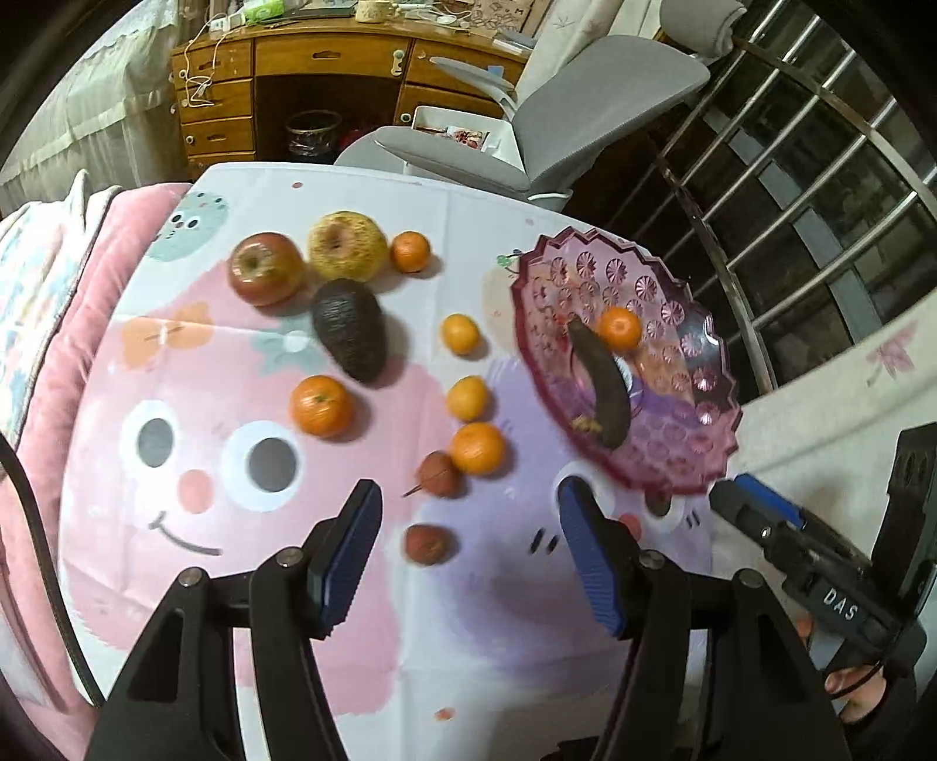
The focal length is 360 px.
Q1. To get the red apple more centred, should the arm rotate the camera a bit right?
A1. No

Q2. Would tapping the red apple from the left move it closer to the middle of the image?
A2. Yes

